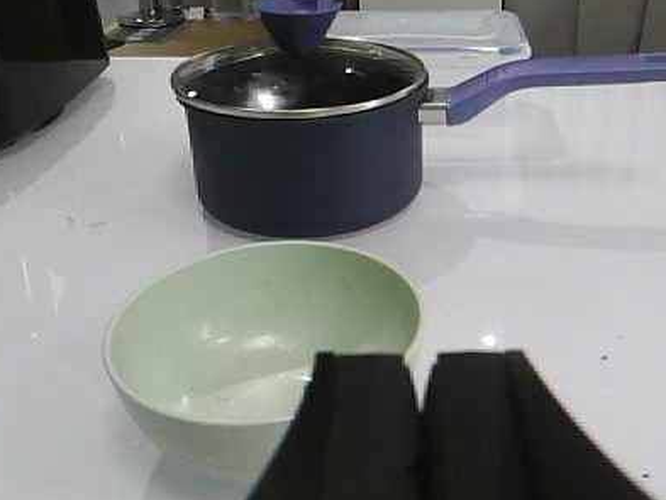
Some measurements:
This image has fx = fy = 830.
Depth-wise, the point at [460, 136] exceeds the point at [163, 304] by 27.7 centimetres.
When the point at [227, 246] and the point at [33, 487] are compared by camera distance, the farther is the point at [227, 246].
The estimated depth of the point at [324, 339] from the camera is 44.3 centimetres.
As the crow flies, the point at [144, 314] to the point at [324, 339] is 9.2 centimetres.
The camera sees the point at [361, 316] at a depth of 42.8 centimetres.
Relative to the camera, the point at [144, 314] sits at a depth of 41.1 centimetres.
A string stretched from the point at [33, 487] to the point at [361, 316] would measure 16.3 centimetres.
